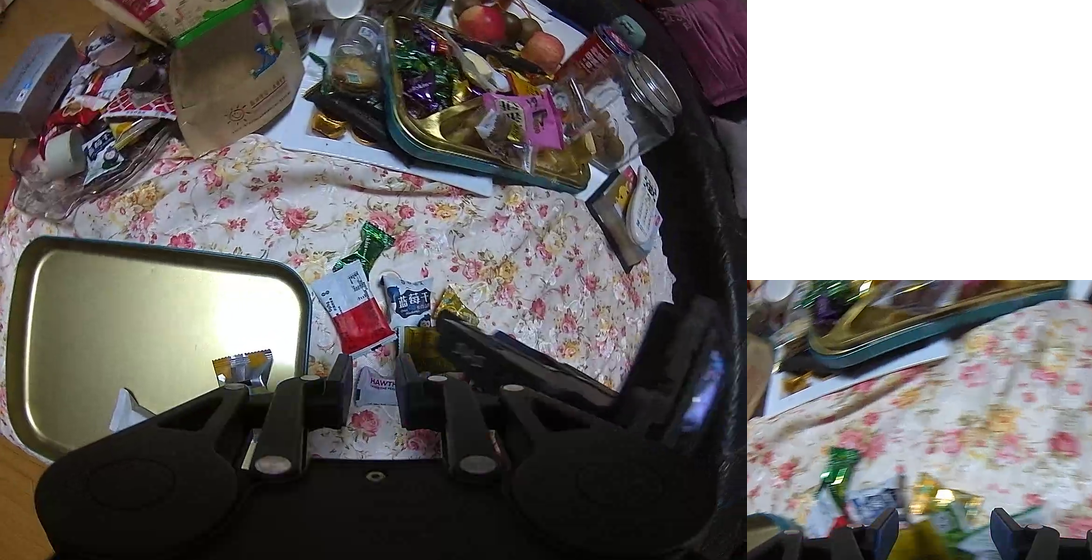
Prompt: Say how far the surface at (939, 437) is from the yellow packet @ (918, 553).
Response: About 100 mm.

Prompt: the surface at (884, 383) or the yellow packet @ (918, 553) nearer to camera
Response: The yellow packet @ (918, 553).

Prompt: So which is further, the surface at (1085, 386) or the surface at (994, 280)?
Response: The surface at (994, 280).

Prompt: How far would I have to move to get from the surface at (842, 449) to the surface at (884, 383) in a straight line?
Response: About 75 mm.

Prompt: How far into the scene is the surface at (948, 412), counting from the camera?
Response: About 258 mm.

